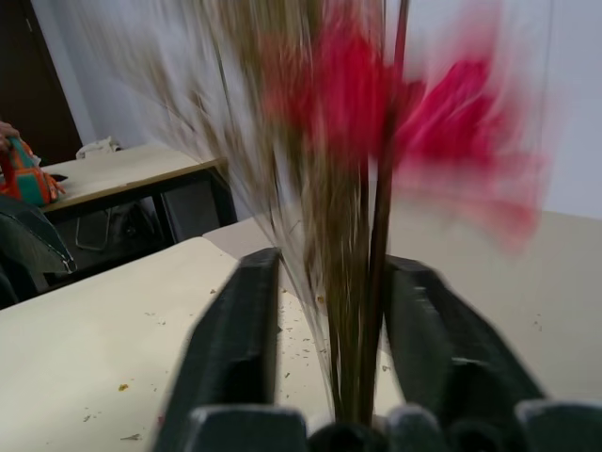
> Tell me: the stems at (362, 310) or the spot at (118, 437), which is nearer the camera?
the stems at (362, 310)
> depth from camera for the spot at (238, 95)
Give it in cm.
About 9.1cm from the camera.
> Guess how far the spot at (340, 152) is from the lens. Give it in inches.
3.3in or so.
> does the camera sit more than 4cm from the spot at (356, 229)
Yes.
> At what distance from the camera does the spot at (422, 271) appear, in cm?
Around 8.2cm.
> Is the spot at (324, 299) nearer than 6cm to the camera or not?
No.
